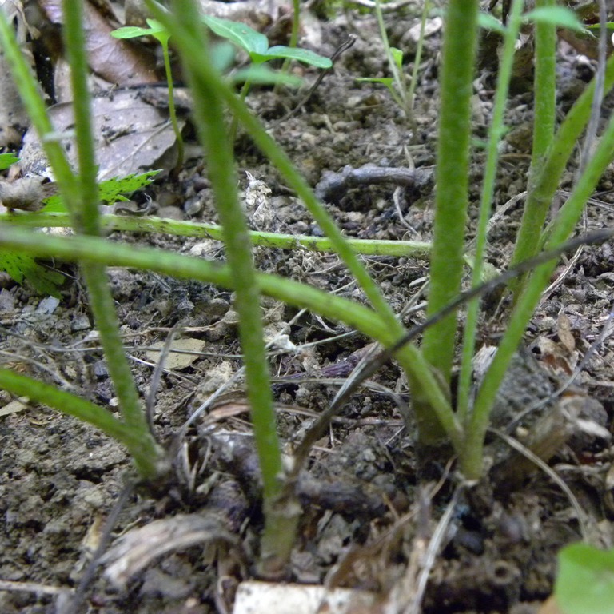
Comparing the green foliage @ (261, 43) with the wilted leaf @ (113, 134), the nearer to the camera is the green foliage.
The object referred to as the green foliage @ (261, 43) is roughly 39 mm long.
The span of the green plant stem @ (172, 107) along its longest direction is 48 mm.
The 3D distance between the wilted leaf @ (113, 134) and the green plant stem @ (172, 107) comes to 40 mm.
